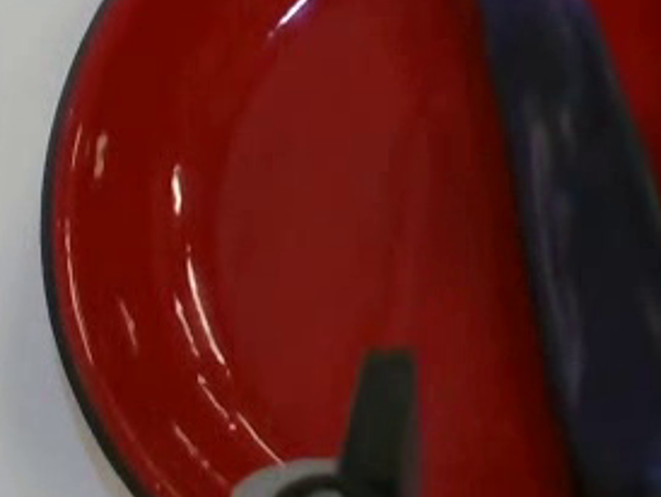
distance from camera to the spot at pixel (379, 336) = 38 cm
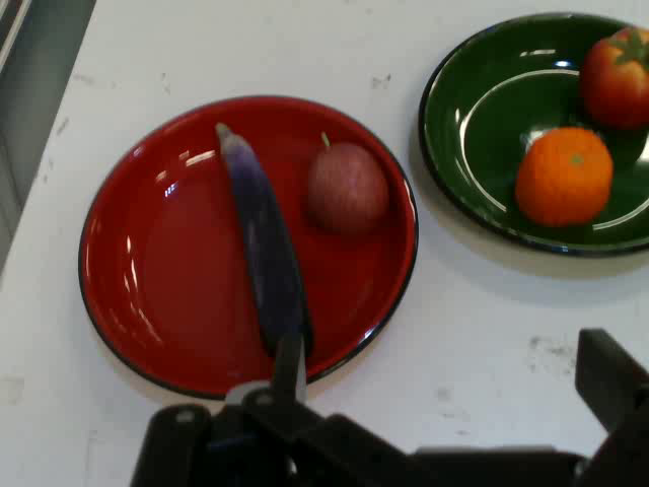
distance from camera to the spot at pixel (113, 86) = 57 cm
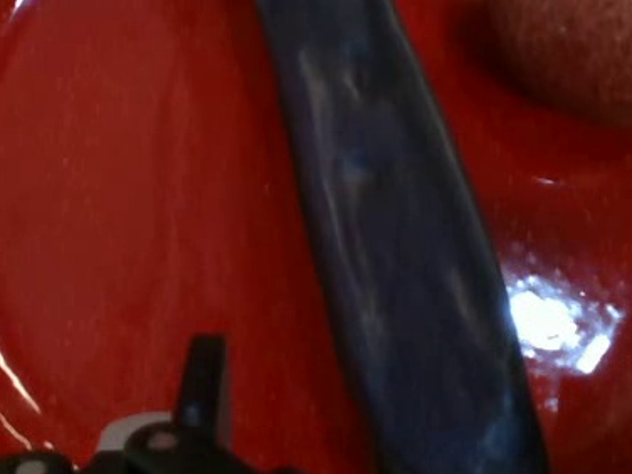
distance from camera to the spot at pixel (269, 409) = 25 cm
